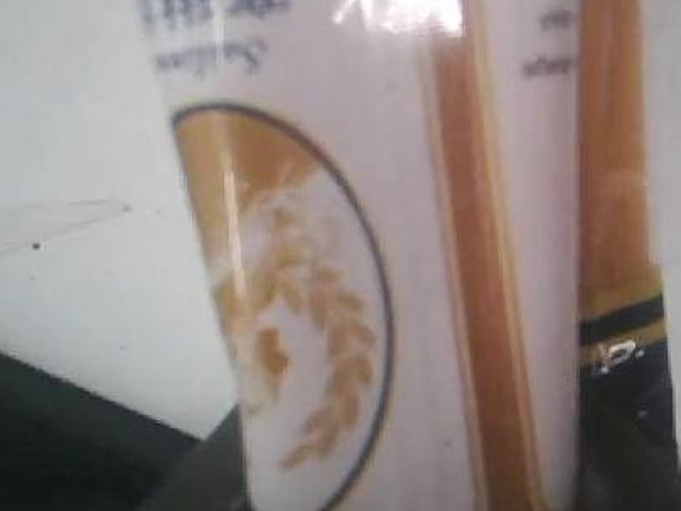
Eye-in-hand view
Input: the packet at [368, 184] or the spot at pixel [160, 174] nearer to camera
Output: the packet at [368, 184]
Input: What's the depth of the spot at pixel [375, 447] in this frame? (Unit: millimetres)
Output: 73 millimetres
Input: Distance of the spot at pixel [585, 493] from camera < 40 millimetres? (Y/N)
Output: N
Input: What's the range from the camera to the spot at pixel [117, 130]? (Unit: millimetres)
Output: 188 millimetres
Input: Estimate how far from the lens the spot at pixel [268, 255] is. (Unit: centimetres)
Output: 6.9 centimetres
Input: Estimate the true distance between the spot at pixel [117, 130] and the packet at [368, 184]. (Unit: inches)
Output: 5.2 inches
